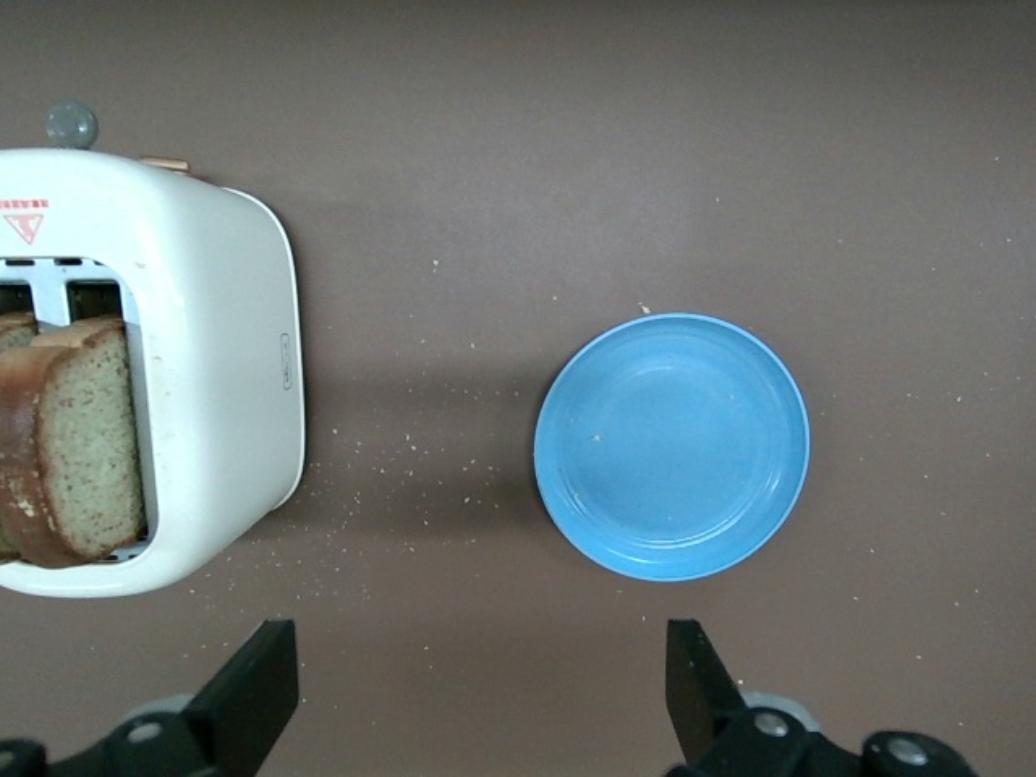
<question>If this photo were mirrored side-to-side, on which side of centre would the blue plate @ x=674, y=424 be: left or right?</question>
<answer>Left</answer>
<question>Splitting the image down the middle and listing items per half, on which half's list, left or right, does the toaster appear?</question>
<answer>Left</answer>
